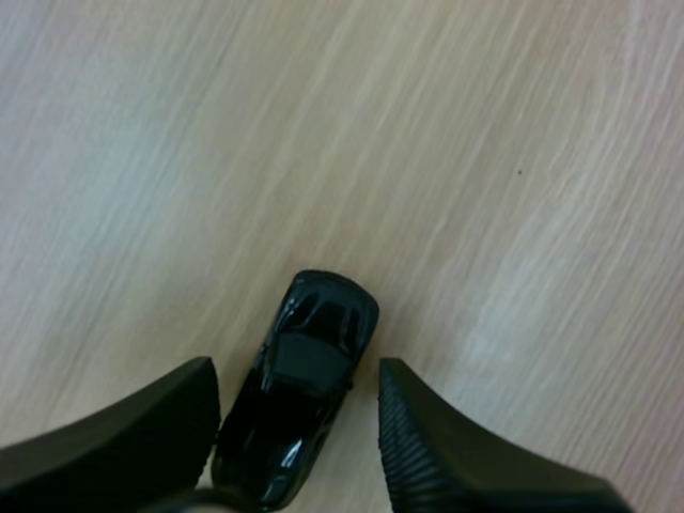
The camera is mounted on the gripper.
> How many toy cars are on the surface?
Just one
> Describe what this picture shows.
A glossy black toy car sits on a light wood-grain surface, with the two dark fingers of a gripper on either side of it.
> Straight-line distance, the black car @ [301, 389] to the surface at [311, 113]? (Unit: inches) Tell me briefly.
Roughly 3 in.
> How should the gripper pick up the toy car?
Grip it gently by its long sides
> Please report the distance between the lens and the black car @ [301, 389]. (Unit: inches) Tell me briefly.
Estimated at 4 in.
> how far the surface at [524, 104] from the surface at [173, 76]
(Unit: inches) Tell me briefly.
Roughly 4 in in a straight line.
